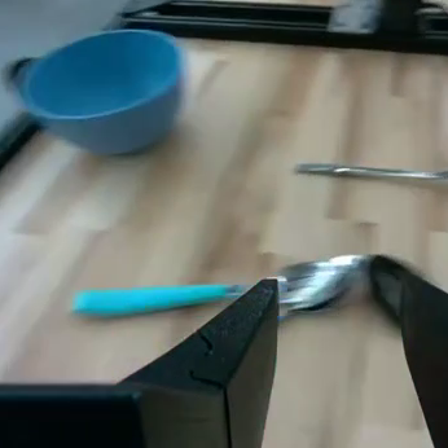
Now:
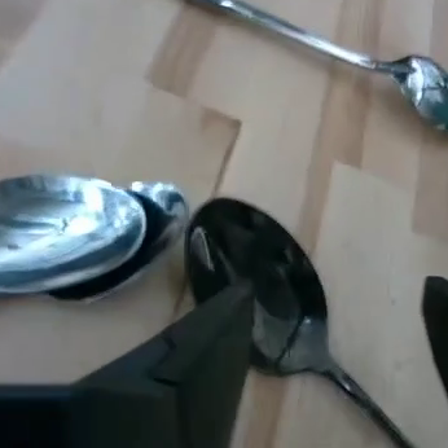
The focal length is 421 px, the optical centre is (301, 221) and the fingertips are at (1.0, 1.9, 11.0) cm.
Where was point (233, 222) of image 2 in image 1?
[384, 272]
